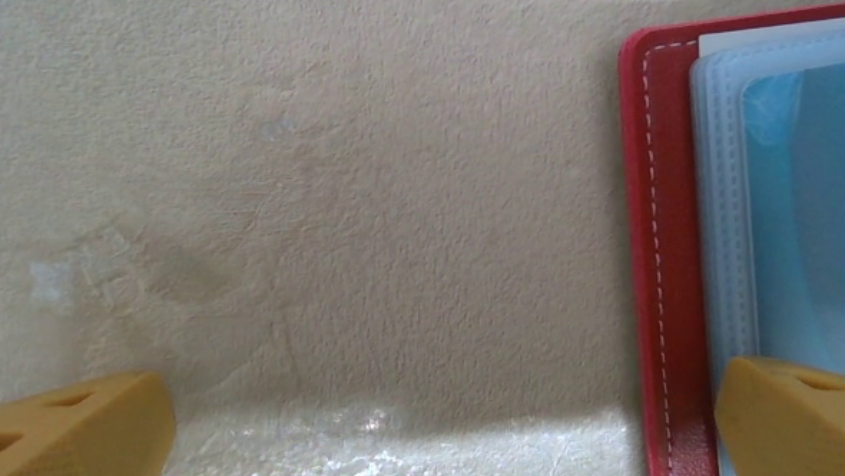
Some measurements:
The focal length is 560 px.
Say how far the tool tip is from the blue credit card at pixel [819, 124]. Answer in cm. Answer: 7.7 cm
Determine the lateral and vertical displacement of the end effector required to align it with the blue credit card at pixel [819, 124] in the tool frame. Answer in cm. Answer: 6.2 cm to the right, then 4.1 cm up
